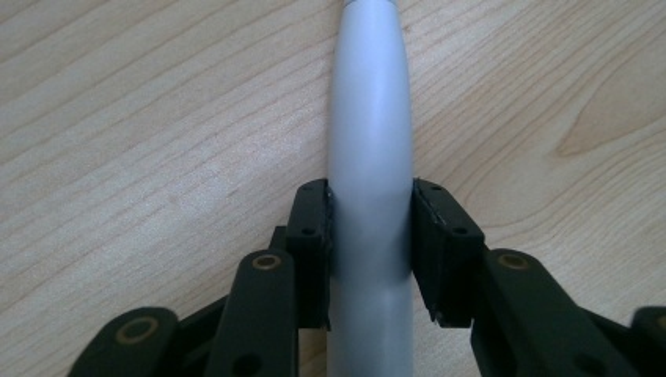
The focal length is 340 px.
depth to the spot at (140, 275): 11 cm
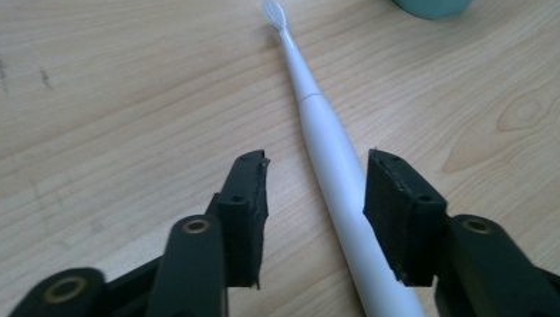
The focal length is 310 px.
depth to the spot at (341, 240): 16 cm
